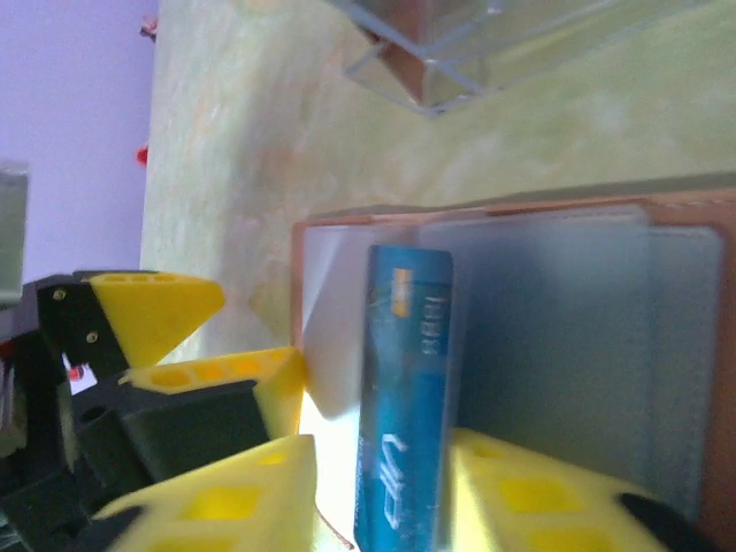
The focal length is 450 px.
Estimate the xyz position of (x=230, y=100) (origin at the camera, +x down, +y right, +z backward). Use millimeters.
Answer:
(-112, -90, -284)

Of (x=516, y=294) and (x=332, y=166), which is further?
(x=332, y=166)

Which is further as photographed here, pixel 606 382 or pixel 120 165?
pixel 120 165

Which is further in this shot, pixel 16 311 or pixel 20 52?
pixel 20 52

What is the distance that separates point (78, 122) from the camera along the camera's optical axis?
1.889 feet

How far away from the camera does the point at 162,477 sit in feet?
0.41

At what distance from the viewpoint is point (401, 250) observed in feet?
0.30

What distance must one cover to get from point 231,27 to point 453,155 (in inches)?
9.70

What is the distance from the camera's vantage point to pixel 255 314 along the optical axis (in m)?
0.23

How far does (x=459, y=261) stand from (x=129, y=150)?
63.3cm

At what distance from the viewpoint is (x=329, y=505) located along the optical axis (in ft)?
0.50

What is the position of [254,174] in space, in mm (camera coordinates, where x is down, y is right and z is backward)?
(-55, -63, -241)

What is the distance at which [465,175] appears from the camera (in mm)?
114

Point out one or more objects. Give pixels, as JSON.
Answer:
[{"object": "clear plastic tray", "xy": [454, 83]}]

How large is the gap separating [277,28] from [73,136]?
0.49 metres

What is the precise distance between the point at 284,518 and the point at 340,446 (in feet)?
0.28

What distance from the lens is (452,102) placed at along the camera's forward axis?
12.0cm

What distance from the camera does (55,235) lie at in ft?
1.86
